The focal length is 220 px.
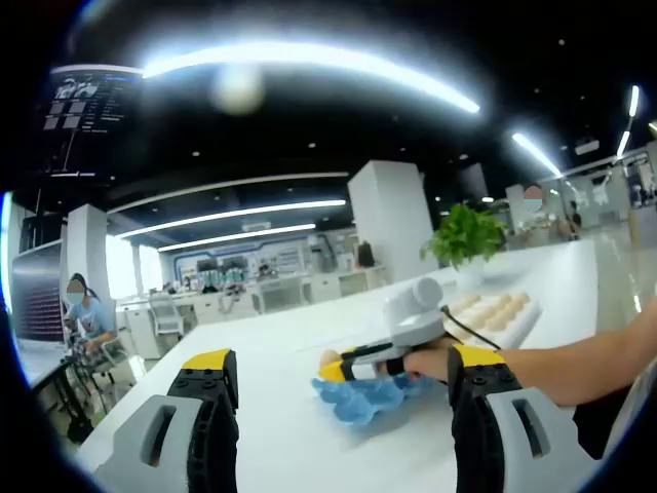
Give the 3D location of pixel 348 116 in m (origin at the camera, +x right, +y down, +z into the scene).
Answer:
(0.127, -1.826, 2.621)

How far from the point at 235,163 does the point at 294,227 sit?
8.556ft

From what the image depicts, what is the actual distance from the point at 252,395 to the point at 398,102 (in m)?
3.260

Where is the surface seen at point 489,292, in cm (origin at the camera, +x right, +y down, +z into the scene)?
(55.0, 15.8, 65.5)

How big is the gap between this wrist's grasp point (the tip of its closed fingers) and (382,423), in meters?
0.210

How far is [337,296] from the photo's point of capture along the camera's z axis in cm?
289.0

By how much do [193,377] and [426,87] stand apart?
2.791 meters

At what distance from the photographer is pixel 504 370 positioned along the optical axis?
0.065 m

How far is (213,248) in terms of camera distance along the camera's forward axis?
191.60 inches

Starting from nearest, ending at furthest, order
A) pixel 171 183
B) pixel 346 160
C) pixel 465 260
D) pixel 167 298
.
pixel 465 260 < pixel 167 298 < pixel 171 183 < pixel 346 160

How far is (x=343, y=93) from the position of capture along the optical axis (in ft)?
7.080

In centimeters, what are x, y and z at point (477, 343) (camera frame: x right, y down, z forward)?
(24.2, 16.5, 29.9)

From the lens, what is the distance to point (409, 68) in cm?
164.0

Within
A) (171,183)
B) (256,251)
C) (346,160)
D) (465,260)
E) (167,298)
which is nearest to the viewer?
(465,260)

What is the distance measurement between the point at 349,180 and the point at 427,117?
2.292 meters

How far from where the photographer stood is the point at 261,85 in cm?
169.3

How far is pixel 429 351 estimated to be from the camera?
224 millimetres

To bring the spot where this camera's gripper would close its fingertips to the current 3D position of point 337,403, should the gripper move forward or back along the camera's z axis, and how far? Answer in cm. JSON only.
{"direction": "forward", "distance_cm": 12.4}

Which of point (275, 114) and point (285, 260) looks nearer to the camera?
point (275, 114)

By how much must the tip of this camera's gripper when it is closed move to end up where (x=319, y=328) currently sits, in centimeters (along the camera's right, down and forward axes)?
(-6.4, 21.8, 58.4)

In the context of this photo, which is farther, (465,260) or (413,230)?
(413,230)

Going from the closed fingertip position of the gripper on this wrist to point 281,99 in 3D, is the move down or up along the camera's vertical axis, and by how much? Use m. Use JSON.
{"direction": "up", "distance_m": 1.756}

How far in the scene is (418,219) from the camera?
12.252 ft

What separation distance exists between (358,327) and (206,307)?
2363mm

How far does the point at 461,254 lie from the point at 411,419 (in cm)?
69.9

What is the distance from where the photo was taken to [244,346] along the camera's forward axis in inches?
23.38

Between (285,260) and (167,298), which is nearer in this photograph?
(167,298)
